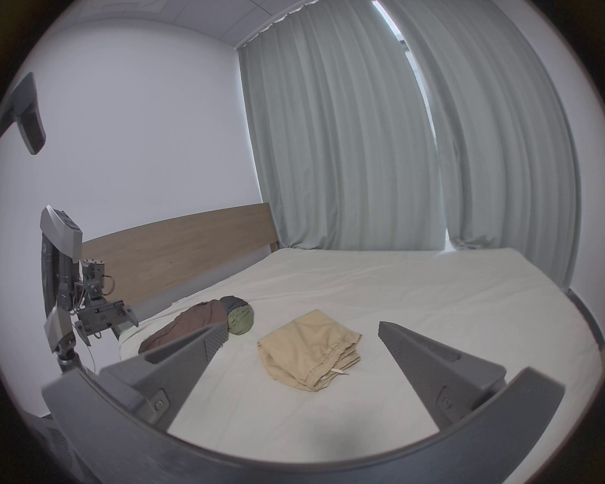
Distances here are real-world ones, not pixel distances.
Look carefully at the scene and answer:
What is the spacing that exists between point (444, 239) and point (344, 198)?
78.9 centimetres

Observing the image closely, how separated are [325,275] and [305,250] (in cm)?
56.7

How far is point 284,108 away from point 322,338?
167.7 centimetres

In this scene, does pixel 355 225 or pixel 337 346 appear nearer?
pixel 337 346

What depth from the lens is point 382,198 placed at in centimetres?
106.6

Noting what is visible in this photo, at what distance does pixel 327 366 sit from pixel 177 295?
3.239 ft

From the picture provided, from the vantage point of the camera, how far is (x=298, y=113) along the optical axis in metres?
1.171

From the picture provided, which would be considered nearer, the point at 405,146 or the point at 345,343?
the point at 345,343

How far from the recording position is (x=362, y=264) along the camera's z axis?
3.227ft

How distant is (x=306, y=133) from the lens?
47.37 inches

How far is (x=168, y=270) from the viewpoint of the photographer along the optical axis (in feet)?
2.636

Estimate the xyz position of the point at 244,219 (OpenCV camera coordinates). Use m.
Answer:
(-0.483, -0.197, 1.330)

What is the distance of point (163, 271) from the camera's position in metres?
0.777

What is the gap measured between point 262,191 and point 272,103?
857 mm

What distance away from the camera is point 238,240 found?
1.267 m

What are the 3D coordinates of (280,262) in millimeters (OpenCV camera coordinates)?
(-159, 150, 1250)

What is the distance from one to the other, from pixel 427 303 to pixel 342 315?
337mm

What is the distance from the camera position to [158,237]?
77.2cm

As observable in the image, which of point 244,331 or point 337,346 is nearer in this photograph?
point 337,346

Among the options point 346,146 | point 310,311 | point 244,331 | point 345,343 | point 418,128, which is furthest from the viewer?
point 346,146

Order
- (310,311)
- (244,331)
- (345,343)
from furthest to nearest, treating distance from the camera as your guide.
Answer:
(310,311) > (244,331) > (345,343)

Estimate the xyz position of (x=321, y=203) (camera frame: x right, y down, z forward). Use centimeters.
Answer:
(16.3, -31.6, 130.8)

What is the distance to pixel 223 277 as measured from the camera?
1155mm
